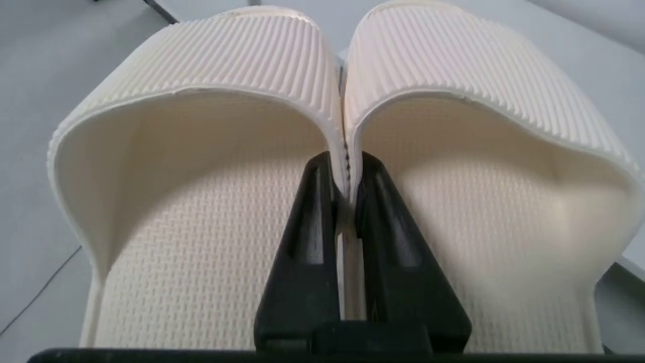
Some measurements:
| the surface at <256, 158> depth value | 0.216 m |
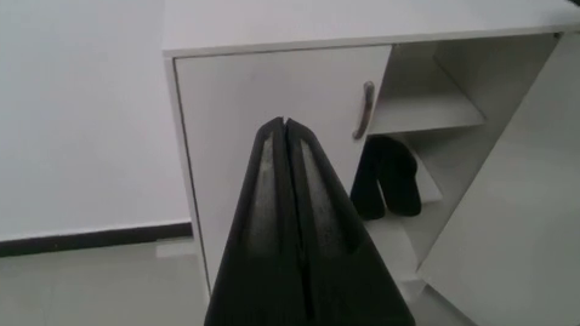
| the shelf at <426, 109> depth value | 0.668 m |
